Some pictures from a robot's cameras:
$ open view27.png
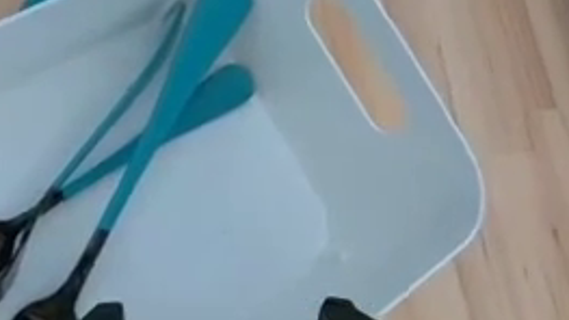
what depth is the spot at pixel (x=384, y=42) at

~251 millimeters

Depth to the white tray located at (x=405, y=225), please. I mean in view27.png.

~265 millimeters

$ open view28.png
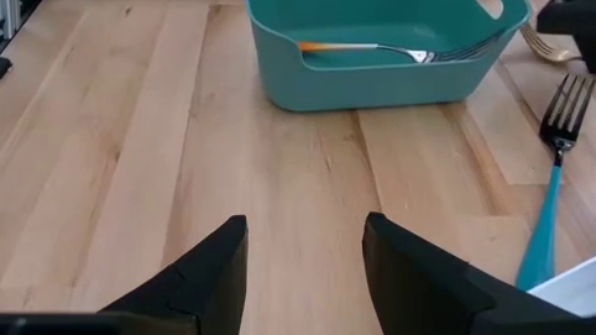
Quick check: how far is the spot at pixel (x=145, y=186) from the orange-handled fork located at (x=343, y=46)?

~225 millimeters

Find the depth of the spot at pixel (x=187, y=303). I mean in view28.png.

~60 millimeters

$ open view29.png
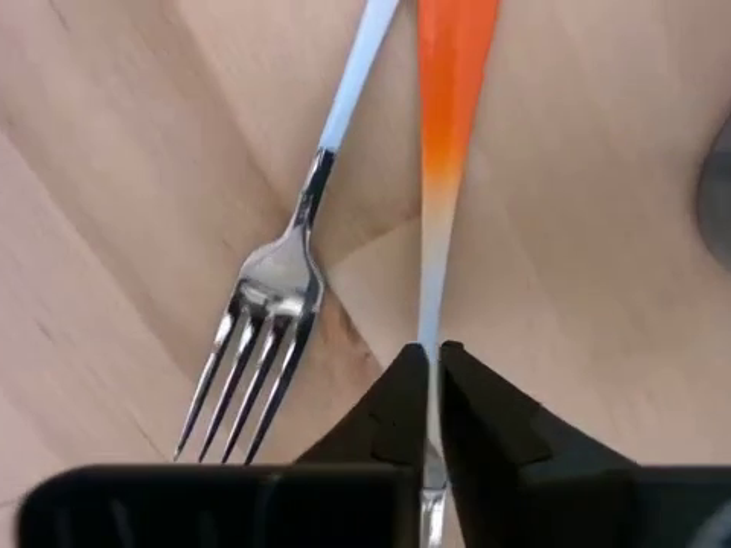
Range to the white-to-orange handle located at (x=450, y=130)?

~102 millimeters

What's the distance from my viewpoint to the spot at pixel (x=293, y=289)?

~117 millimeters

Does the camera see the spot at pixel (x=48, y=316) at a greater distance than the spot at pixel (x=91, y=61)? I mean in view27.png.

no

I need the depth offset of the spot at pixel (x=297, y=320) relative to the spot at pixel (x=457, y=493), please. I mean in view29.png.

~30 millimeters

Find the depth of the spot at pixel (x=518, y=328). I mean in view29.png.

~119 millimeters

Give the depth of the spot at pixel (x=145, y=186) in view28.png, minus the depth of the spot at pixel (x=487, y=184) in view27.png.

-94 millimeters

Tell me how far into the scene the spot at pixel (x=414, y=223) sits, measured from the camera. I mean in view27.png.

~260 millimeters

